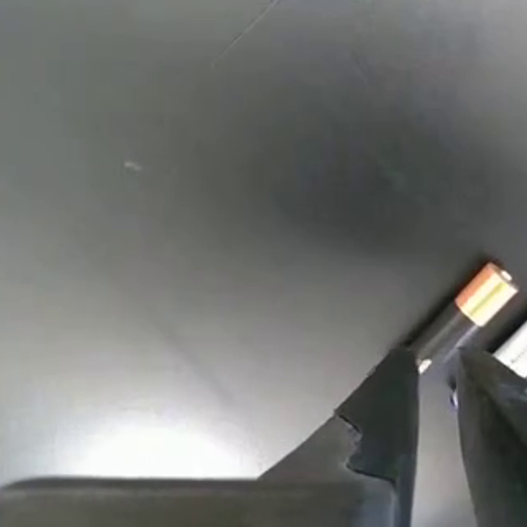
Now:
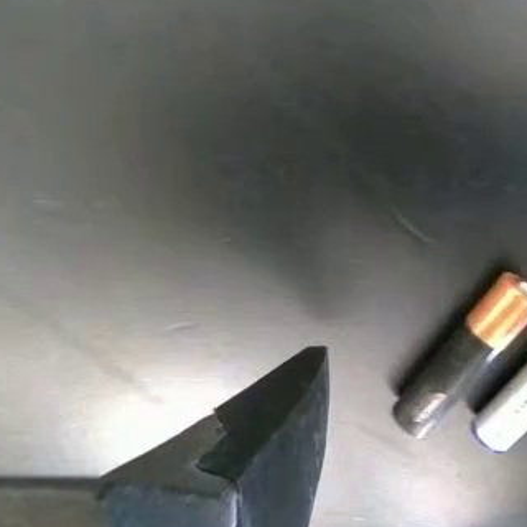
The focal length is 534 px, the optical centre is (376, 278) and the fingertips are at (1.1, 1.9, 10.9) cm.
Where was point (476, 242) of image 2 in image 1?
[470, 237]
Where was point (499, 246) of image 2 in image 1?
[487, 242]
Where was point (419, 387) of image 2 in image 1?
[412, 353]
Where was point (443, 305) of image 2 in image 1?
[440, 286]
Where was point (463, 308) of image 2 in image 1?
[454, 289]
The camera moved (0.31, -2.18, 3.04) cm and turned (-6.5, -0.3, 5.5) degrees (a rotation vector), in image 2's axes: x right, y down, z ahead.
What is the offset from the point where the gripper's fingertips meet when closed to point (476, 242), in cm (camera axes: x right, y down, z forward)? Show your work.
Same point in image 1: (470, 237)
Lens distortion: small
Without the rotation = (470, 237) rotated by (6.5, 0.3, -5.5) degrees = (467, 166)
Shift in y = 166 − 242 = -76 px
Pixels from centre = 166 − 278 = -112 px
Depth = (focal length × move down − pixels from centre × move ahead) / shift = (534 × (-2.18) − (-112) × 3.04) / (-76) = (-1164.12 − (-340.48)) / (-76) = -823.64 / (-76) = 10.8 cm
Right of the camera = (x − centre x) × depth / focal length = (476 − 376) × 10.8 / 534 = 2.0 cm
Down from the camera = (y − centre y) × depth / focal length = (242 − 278) × 10.8 / 534 = -0.7 cm
Offset = (right, down, depth) − fingertips = (2.0, -0.7, 10.8) − (1.1, 1.9, 10.9) = (0.9, -2.6, -0.1) cm
Would closing now pinch that exact spot? no
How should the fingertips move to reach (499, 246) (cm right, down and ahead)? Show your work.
Same point in image 1: (487, 242)
Lens distortion: small
Without the rotation = (487, 242) rotated by (6.5, 0.3, -5.5) degrees = (485, 170)
Shift in y = 170 − 246 = -76 px
Pixels from centre = 170 − 278 = -108 px
Depth = (focal length × move down − pixels from centre × move ahead) / shift = (534 × (-2.18) − (-108) × 3.04) / (-76) = (-1164.12 − (-328.32)) / (-76) = -835.8 / (-76) = 11.0 cm
Right of the camera = (x − centre x) × depth / focal length = (499 − 376) × 11.0 / 534 = 2.5 cm
Down from the camera = (y − centre y) × depth / focal length = (246 − 278) × 11.0 / 534 = -0.7 cm
Offset = (right, down, depth) − fingertips = (2.5, -0.7, 11.0) − (1.1, 1.9, 10.9) = (1.4, -2.6, 0.1) cm
Would closing now pinch that exact spot? no
